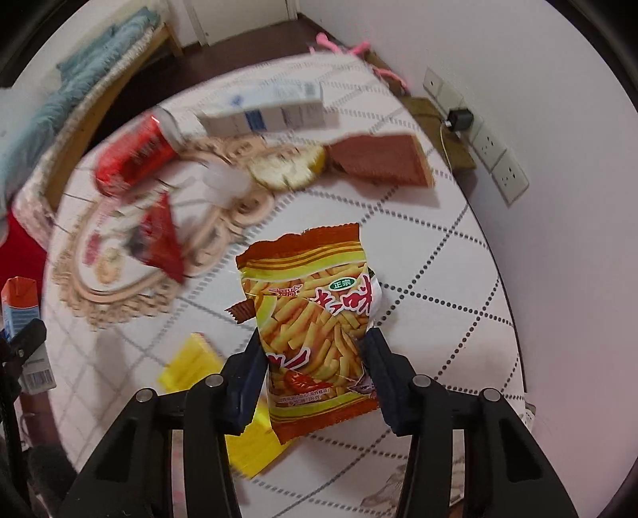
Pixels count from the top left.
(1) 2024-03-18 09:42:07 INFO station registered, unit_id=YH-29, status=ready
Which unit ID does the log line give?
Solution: YH-29
(2) I need to know which is nearer the camera, the spot at pixel (326, 71) or the bag @ (315, 318).
Solution: Should be the bag @ (315, 318).
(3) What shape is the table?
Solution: The table has a rounded top.
(4) From where this photo was taken, how far away is the spot at pixel (388, 311)? No need to be exact.
Solution: Approximately 0.16 m.
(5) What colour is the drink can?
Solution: Mostly red
(6) Distance from the spot at pixel (145, 197) to the bag @ (315, 318)? No need to be exact.
Solution: Straight line: 0.23 m.
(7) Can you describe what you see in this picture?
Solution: A black two-fingered gripper is at a snack packet above a round table with a patterned white cloth, where a drink can, wrappers and other small items are scattered, with a bed in the background.
